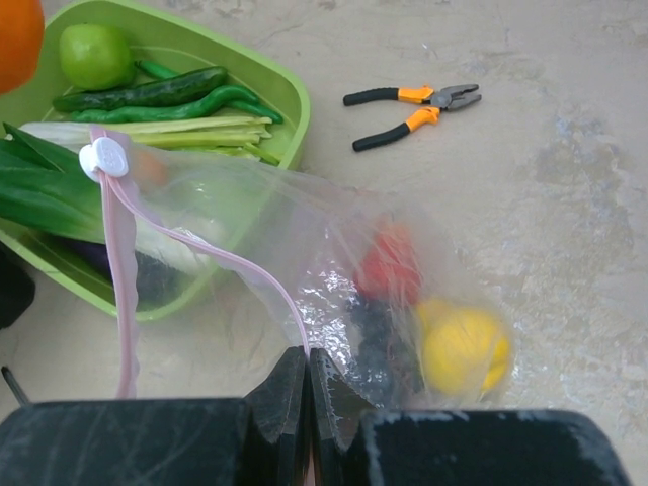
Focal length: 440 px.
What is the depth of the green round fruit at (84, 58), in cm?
47.6
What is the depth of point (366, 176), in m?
0.458
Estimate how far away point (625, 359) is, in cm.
36.6
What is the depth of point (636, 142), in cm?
42.3
